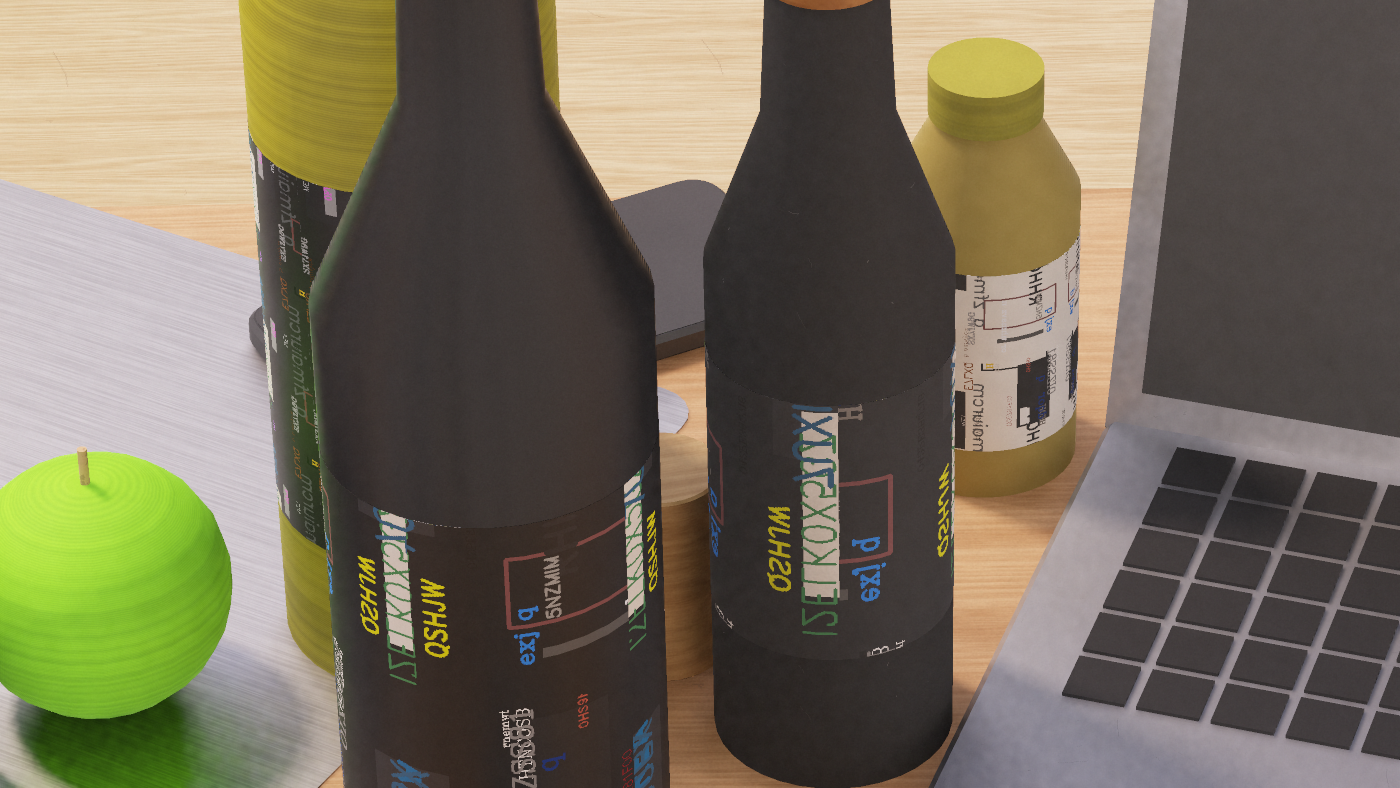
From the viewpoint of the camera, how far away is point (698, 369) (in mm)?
1516

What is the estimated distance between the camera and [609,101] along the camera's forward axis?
3218 mm

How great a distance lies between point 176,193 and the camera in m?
3.146

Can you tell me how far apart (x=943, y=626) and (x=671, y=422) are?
16.1 centimetres

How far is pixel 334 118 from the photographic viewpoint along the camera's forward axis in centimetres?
130.3

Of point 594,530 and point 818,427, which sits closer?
point 594,530

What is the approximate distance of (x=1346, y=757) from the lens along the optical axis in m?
1.350

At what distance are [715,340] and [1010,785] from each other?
13.4 centimetres

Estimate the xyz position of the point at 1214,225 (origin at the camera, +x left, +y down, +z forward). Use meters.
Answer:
(-0.135, -0.044, 1.449)

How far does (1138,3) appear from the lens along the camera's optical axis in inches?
129.83

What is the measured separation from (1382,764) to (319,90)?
307 mm

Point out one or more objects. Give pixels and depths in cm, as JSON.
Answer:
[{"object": "bottle", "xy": [1006, 263], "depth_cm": 142.2}]

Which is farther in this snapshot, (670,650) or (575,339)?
(670,650)

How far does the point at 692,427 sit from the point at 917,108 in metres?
1.725

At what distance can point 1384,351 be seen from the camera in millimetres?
1442

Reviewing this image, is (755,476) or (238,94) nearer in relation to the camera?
(755,476)

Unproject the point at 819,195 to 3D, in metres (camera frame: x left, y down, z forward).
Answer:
(-0.028, -0.046, 1.277)

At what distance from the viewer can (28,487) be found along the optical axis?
1.370 meters
